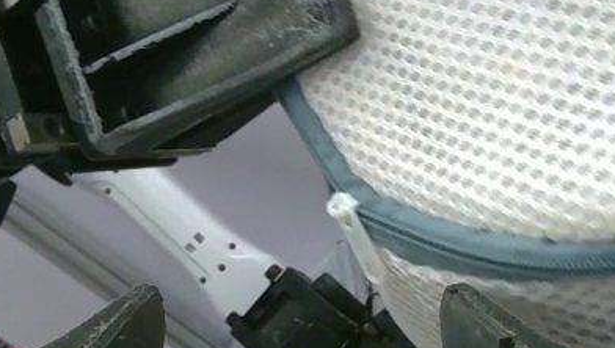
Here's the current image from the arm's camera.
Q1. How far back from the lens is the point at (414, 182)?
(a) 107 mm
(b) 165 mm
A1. (b) 165 mm

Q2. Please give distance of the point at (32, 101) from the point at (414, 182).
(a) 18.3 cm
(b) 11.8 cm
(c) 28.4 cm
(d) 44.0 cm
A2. (b) 11.8 cm

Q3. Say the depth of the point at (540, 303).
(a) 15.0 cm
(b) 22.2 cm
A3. (a) 15.0 cm

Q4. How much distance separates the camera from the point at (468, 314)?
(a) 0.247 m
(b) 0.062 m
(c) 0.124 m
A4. (c) 0.124 m

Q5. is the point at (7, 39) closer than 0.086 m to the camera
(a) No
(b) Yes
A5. (a) No

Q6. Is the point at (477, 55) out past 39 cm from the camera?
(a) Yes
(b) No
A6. (b) No

